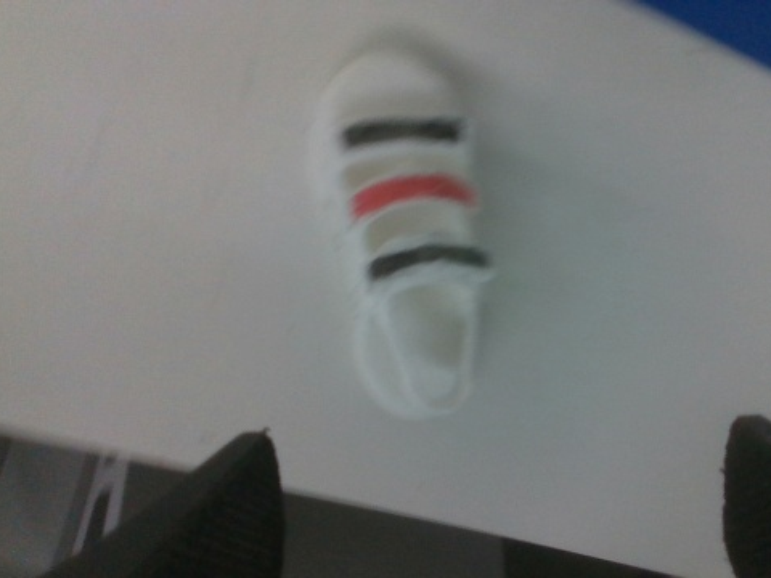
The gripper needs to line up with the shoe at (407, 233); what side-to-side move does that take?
To line the gripper up with the shoe at (407, 233), it needs to move 28 millimeters to the left.
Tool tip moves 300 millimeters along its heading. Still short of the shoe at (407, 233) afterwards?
Nope.
